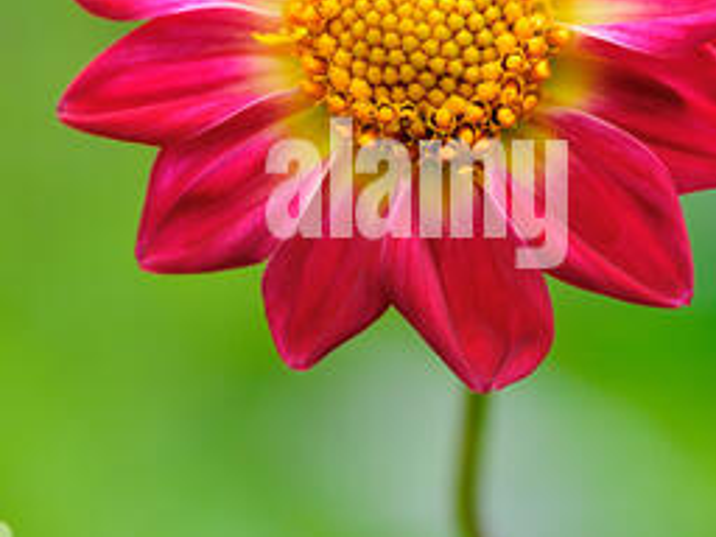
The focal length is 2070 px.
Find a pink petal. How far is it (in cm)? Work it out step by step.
Pixel: (177, 76)
Endpoints: (60, 110), (272, 51)
Apparent span = sqrt((272 - 60)^2 + (110 - 51)^2) = 220 px
Physical span ≈ 2.1 cm
Distance = focal length * physical span / apparent span = 2070 * 2.1 / 220 = 19.8 cm
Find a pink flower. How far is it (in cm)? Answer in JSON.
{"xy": [434, 15], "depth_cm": 19.3}
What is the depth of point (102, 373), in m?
0.311
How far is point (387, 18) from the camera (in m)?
0.194
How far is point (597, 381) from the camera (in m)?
0.303
